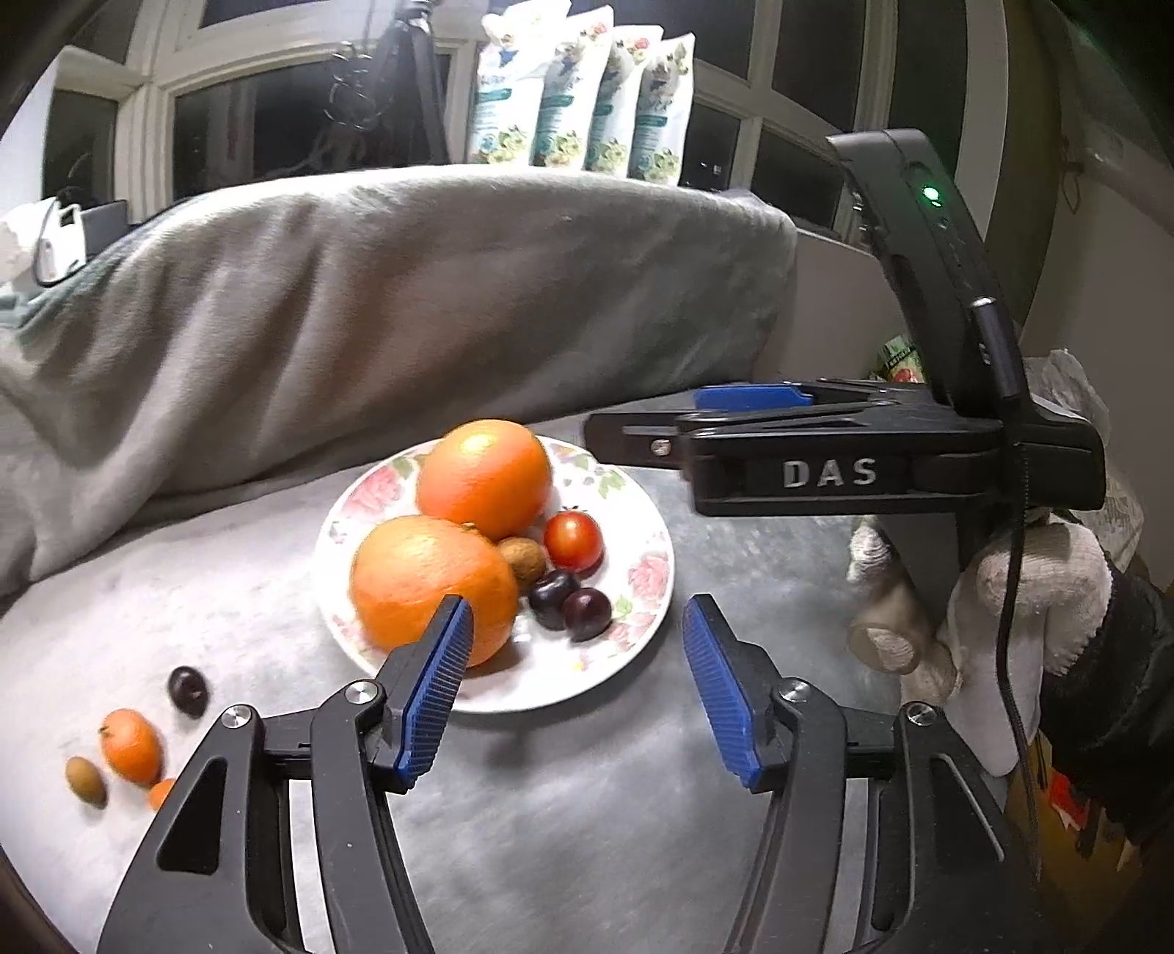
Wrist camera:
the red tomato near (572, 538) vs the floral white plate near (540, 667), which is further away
red tomato
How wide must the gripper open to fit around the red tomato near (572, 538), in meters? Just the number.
0.029
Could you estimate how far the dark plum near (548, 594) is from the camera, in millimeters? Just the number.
202
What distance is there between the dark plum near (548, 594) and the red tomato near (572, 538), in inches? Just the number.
1.4
